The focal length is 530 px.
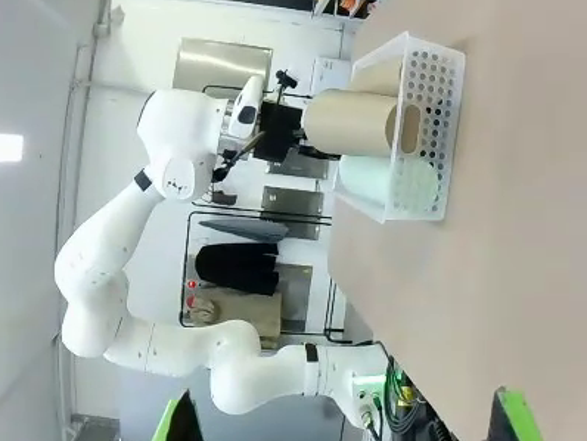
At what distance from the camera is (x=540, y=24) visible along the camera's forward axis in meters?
0.40

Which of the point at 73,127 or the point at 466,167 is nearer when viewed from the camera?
the point at 466,167

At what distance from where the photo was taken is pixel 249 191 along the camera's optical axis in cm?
426.0

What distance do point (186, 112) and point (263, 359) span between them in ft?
1.78

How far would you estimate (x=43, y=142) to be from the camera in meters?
3.37

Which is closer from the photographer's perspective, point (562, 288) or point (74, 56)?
point (562, 288)

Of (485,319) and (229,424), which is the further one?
(229,424)

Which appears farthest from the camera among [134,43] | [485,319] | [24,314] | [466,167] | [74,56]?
[134,43]

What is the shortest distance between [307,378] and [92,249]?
50.5cm

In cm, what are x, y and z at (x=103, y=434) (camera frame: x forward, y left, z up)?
(403.4, 160.5, -175.3)

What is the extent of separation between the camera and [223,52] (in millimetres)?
4167

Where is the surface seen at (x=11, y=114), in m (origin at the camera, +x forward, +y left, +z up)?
(2.777, 1.643, 0.621)

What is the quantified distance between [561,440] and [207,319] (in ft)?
12.89

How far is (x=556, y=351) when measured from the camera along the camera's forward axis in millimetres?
345

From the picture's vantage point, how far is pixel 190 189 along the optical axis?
31.56 inches

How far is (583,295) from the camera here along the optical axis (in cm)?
32.3

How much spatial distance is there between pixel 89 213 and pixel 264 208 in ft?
4.66

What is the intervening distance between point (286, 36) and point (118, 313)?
3653 millimetres

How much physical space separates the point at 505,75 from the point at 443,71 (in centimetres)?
10.2

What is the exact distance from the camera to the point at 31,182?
3.23 metres

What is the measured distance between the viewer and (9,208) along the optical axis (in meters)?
2.91

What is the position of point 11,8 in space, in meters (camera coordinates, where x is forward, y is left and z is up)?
(2.500, 1.562, 1.163)

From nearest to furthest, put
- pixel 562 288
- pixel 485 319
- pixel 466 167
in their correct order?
pixel 562 288 < pixel 485 319 < pixel 466 167
